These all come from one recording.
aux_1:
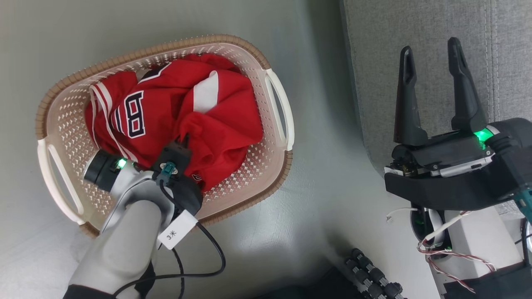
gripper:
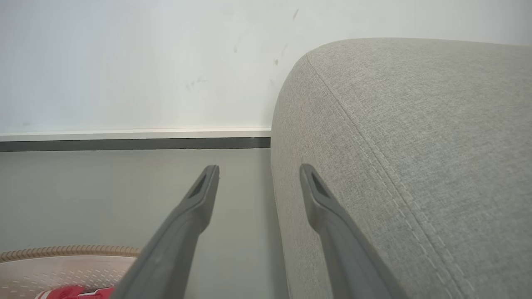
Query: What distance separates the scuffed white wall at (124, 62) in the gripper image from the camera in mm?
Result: The depth is 416 millimeters.
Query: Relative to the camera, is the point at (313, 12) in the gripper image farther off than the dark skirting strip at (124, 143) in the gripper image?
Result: No.
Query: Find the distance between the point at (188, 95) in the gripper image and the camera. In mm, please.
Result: Depth: 476 millimeters.
